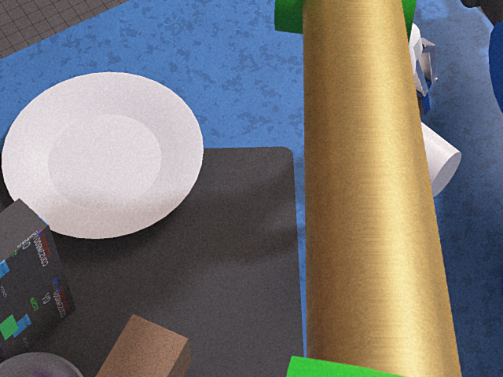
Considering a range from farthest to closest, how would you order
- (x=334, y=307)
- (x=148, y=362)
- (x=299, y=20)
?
(x=148, y=362) > (x=299, y=20) > (x=334, y=307)

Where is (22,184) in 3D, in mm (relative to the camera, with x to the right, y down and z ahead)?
(-239, -5, 1132)

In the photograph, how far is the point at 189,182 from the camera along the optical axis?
1.126m

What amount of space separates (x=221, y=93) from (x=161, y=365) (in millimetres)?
359

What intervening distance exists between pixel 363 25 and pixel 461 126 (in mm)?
566

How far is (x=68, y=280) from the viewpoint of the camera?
1.088m

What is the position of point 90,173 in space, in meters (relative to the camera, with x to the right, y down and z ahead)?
(-0.171, -0.016, 1.152)

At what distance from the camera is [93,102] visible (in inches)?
47.06

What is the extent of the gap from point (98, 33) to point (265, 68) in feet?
0.658

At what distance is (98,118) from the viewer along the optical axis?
1190 millimetres

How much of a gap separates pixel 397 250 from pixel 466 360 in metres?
0.587

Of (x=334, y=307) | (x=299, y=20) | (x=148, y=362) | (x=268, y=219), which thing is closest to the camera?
(x=334, y=307)

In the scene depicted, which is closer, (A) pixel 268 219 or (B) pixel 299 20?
(B) pixel 299 20

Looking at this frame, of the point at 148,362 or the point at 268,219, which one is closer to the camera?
the point at 148,362

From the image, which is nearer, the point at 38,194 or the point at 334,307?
the point at 334,307

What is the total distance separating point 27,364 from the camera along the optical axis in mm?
1016

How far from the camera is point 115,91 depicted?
1.198 metres

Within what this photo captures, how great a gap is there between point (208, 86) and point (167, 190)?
0.152 meters

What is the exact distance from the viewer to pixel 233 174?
1.155 metres

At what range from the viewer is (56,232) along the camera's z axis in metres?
1.118

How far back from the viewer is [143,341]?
39.02 inches

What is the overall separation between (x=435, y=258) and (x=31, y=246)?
510mm

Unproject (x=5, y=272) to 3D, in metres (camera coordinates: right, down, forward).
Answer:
(-0.210, 0.072, 0.925)
